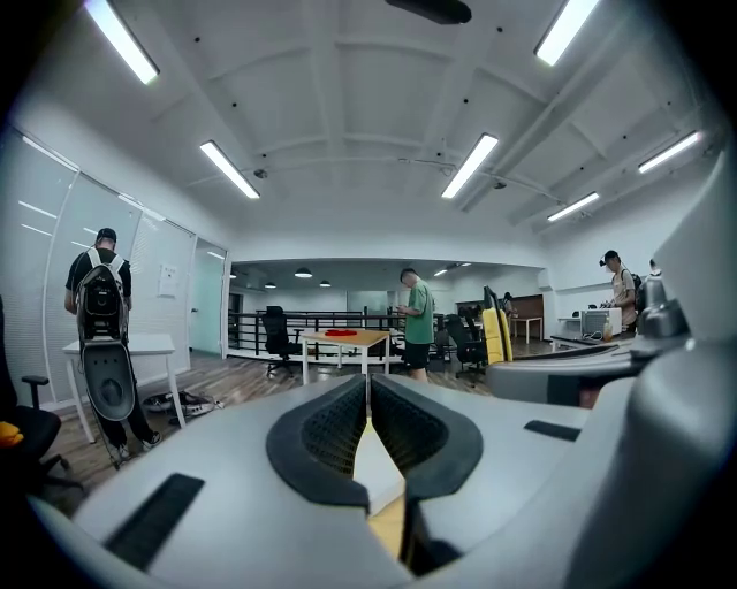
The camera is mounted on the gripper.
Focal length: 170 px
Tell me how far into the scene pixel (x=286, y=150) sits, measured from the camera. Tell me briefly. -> It's 7.5 ft away.
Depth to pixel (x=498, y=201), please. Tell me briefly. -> I'd say 10.8 ft.
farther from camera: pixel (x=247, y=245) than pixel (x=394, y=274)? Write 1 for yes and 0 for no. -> 0
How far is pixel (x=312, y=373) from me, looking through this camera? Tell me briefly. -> Roughly 8.8 ft.
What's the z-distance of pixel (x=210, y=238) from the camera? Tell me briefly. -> Roughly 8.5 ft.
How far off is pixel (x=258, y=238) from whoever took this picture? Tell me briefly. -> Depth: 11.1 ft.
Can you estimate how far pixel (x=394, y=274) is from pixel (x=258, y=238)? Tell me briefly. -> I'd say 12.1 ft.
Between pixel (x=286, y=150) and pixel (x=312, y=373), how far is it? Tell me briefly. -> Best guess: 12.4 ft.
